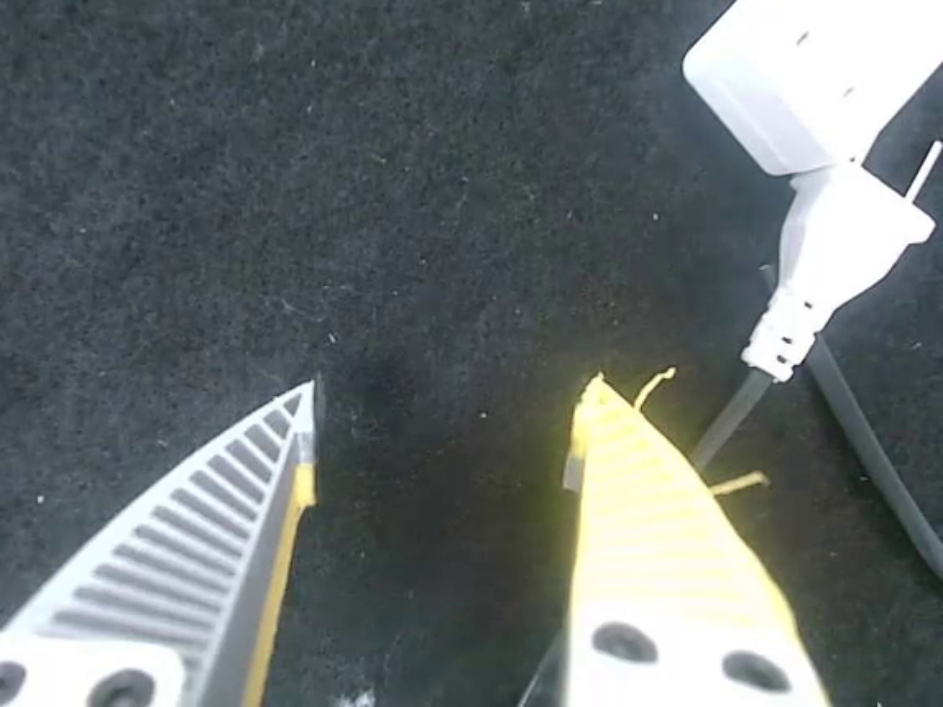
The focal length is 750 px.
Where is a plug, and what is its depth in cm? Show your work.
Location: (850, 226)
Endpoints: (793, 203), (875, 283)
Apparent size = sqrt((875 - 793)**2 + (283 - 203)**2) = 115 px
Real size ~ 2.0 cm
Depth = focal length * real size / apparent size = 750 * 2.0 / 115 = 13.0 cm
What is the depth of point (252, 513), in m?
0.098
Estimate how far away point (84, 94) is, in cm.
13.0
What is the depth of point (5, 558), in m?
0.134
